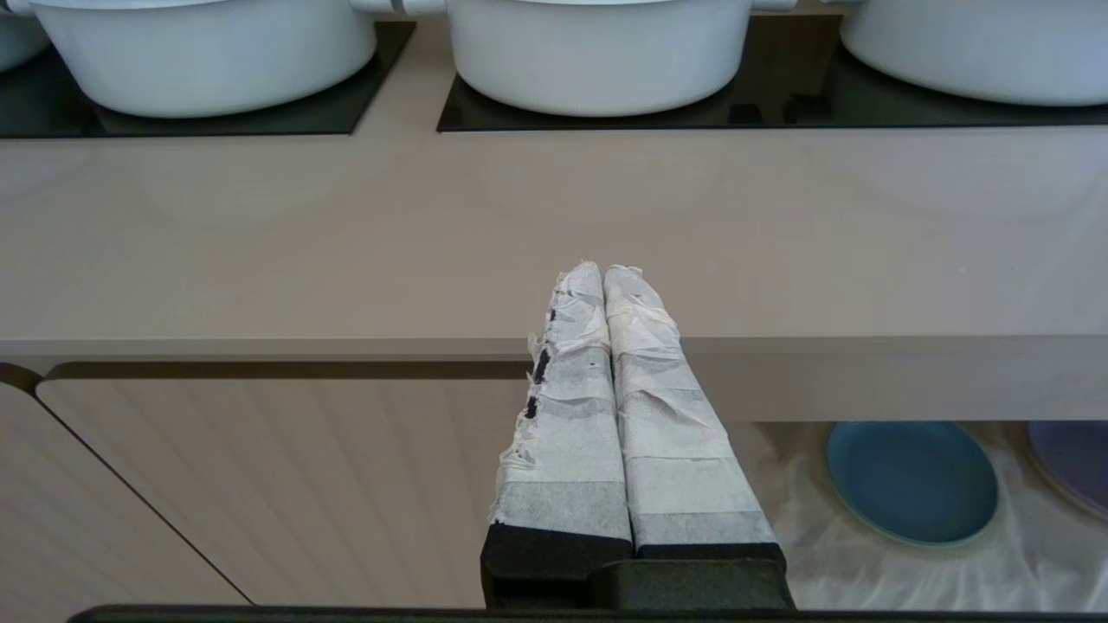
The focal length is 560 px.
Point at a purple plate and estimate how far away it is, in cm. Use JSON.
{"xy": [1072, 462], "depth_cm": 70.6}
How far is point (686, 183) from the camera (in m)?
0.454
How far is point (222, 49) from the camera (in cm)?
50.4
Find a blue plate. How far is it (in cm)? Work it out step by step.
Position in the image: (911, 479)
Endpoints: (832, 484), (998, 484)
Apparent size = 998 - 832 = 166 px
Real size ~ 19.3 cm
Depth = focal length * real size / apparent size = 560 * 19.3 / 166 = 65.1 cm
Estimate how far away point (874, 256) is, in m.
0.382
